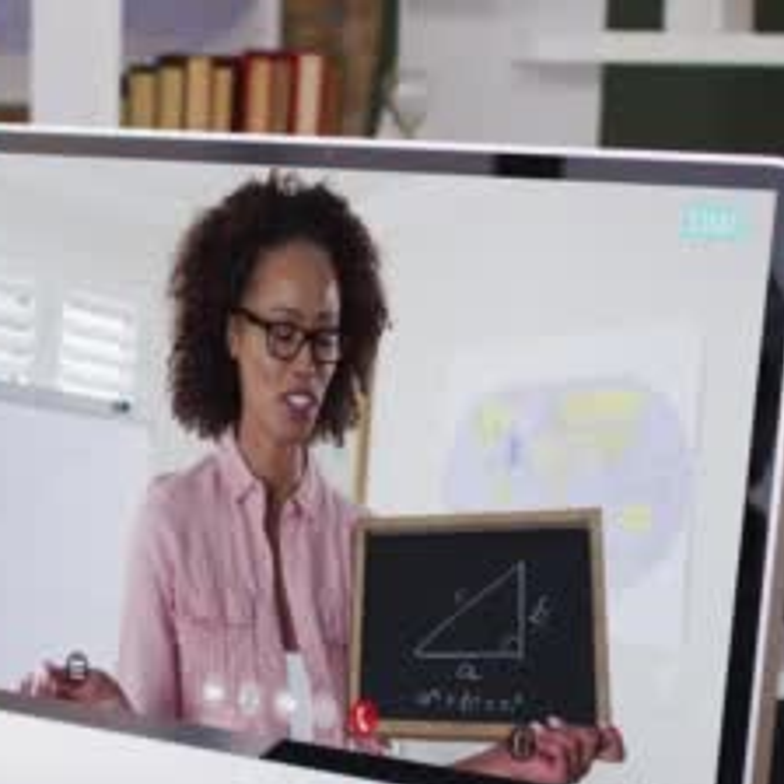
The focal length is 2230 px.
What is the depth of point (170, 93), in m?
3.162
